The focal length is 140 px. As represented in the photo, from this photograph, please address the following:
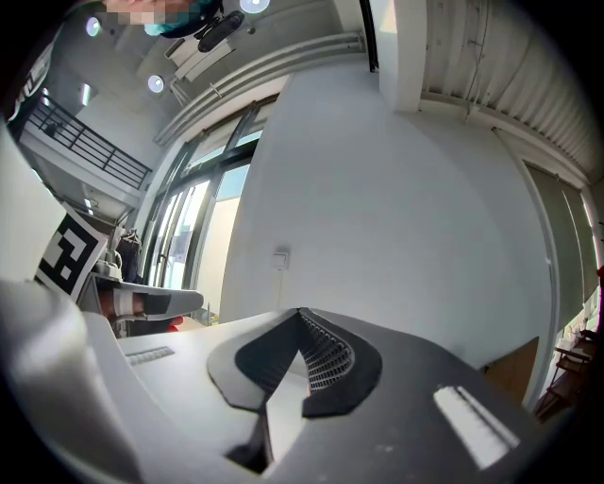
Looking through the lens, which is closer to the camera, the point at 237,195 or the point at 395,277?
the point at 395,277

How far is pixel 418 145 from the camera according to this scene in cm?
64.3

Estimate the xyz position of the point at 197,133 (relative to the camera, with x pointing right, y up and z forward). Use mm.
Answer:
(-2737, 2781, 2764)

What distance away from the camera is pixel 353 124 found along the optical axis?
834 millimetres

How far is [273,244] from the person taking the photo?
76.4 cm

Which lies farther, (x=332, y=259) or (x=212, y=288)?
(x=212, y=288)

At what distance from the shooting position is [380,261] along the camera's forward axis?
1.863ft

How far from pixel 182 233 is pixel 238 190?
101.8cm

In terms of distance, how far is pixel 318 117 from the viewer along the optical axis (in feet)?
3.169

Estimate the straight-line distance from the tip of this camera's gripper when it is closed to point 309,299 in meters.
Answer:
0.563

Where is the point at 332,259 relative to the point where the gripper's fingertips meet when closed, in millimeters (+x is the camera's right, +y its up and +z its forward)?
(152, -42, 534)

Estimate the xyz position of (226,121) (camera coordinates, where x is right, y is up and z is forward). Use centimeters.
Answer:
(-166.0, 263.0, 244.5)

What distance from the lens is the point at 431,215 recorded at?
53.6 centimetres

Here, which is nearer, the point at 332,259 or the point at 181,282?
the point at 332,259

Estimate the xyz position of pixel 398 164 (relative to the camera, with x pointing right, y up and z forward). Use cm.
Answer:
(54.8, 41.3, 65.5)

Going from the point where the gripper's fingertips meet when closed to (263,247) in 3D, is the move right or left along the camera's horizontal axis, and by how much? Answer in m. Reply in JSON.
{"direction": "left", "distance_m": 0.200}

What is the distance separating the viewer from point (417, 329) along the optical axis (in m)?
0.429

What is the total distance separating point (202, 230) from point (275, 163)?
1.158 metres

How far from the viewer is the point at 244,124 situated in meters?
1.959

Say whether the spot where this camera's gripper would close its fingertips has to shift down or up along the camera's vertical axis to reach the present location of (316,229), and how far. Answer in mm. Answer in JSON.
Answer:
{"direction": "up", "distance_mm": 100}

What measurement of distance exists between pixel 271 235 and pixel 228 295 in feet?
1.435

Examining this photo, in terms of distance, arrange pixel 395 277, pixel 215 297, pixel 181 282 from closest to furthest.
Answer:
pixel 395 277
pixel 215 297
pixel 181 282

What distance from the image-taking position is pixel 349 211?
0.677 meters

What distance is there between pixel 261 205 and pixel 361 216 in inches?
23.10

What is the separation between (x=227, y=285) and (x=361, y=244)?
30.52 inches

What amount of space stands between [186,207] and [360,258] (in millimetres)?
2335

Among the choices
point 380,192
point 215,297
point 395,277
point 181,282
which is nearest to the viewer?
point 395,277
